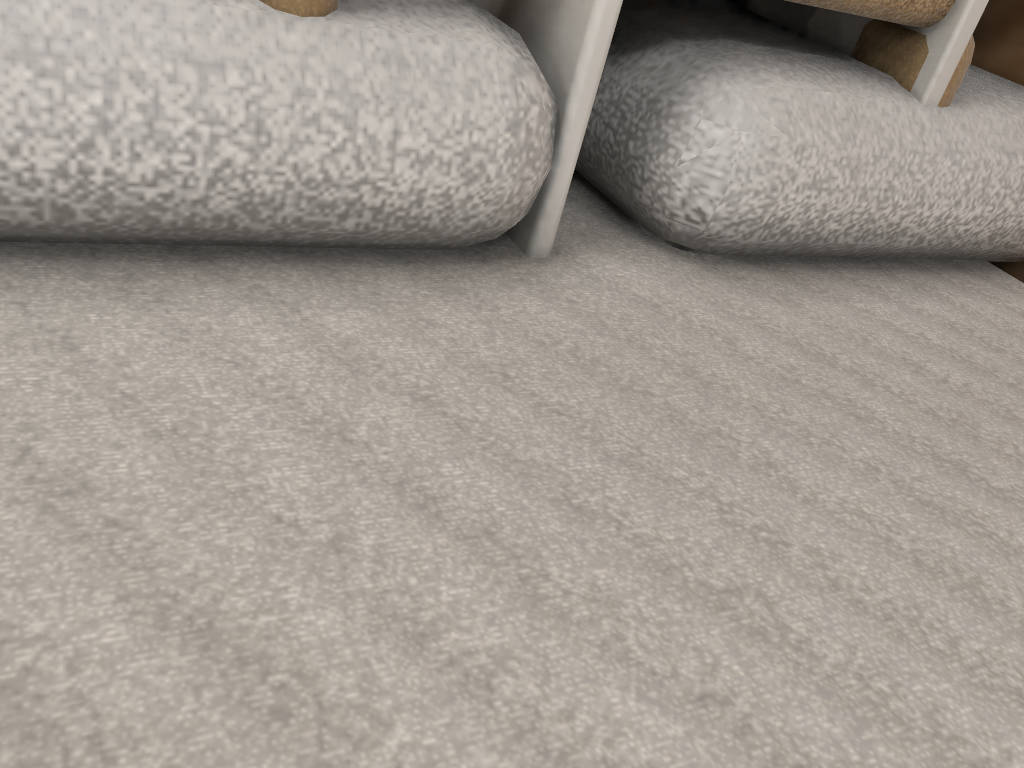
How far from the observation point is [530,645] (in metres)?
0.26

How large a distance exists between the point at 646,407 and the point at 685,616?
117 millimetres

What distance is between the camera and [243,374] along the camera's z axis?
332 mm

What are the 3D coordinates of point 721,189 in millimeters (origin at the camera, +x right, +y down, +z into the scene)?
(114, -106, 497)

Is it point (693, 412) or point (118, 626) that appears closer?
point (118, 626)

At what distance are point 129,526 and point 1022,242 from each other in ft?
2.04

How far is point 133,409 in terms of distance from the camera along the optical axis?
30.1cm

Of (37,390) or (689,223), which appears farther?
(689,223)

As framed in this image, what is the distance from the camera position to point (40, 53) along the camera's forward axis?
12.62 inches

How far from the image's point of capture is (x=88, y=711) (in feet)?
0.69

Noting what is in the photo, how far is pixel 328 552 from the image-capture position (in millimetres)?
268

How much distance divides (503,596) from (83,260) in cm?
22.9

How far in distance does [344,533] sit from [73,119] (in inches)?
7.31

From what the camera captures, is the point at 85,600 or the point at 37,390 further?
the point at 37,390

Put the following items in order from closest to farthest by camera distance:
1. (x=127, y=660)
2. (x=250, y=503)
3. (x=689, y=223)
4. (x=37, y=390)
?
(x=127, y=660)
(x=250, y=503)
(x=37, y=390)
(x=689, y=223)

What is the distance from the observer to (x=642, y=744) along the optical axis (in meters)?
0.24

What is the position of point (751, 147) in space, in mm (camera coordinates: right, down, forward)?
(128, -127, 491)

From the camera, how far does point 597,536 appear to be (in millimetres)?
304

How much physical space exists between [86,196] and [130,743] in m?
0.22

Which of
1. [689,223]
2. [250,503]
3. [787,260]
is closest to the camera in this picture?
[250,503]

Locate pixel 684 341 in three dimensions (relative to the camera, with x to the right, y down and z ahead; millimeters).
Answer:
(83, -20, 441)

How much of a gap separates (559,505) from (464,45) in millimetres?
216

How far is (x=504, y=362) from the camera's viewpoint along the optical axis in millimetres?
384
